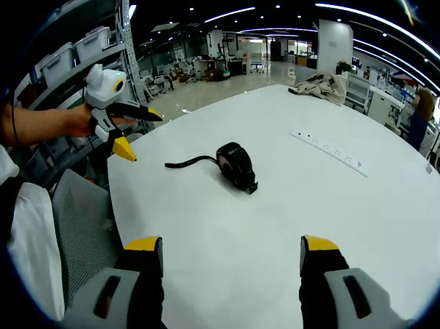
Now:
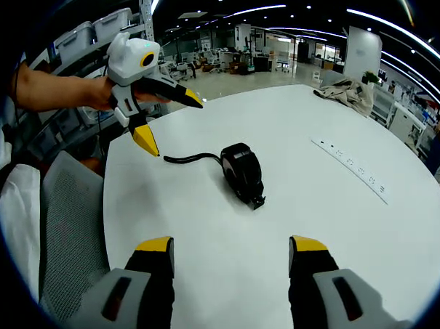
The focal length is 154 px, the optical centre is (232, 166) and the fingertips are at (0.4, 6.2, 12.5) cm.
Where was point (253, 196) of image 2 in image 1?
[248, 183]
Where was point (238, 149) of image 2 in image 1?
[230, 147]
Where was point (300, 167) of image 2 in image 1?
[283, 156]
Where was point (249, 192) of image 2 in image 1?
[244, 180]
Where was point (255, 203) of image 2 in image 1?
[251, 188]
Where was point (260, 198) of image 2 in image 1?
[254, 184]
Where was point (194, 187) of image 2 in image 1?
[196, 185]
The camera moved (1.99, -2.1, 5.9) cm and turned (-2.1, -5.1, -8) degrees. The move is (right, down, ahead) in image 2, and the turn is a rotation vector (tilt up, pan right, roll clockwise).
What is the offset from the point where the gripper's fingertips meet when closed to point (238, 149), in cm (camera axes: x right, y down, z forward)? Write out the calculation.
Same point in image 1: (230, 147)
Lens distortion: small
Corrected for the turn = (230, 147) rotated by (2.1, 5.1, 8) degrees = (247, 142)
Shift in x = 247 − 238 = 9 px, too small to triangulate
Depth by eye ≈ 24.9 cm
Right of the camera = (x − centre x) × depth ÷ focal length = (238 − 232) × 24.9 ÷ 154 = 1.0 cm
Down from the camera = (y − centre y) × depth ÷ focal length = (149 − 166) × 24.9 ÷ 154 = -2.7 cm
Offset = (right, down, depth) − fingertips = (1.0, -2.7, 24.9) − (0.4, 6.2, 12.5) = (0.6, -8.9, 12.4) cm
Between the fingers? no
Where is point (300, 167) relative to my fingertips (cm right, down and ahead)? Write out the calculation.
Same point in image 1: (283, 156)
Lens distortion: small
Corrected for the turn = (283, 156) rotated by (2.1, 5.1, 8) degrees = (300, 158)
Shift in y = 158 − 167 = -9 px, too small to triangulate
Depth by eye ≈ 32.9 cm
Right of the camera ≈ 15.6 cm
Down from the camera ≈ 0.2 cm
Offset = (right, down, depth) − fingertips = (15.6, 0.2, 32.9) − (0.4, 6.2, 12.5) = (15.2, -6.0, 20.4) cm
Between the fingers? no
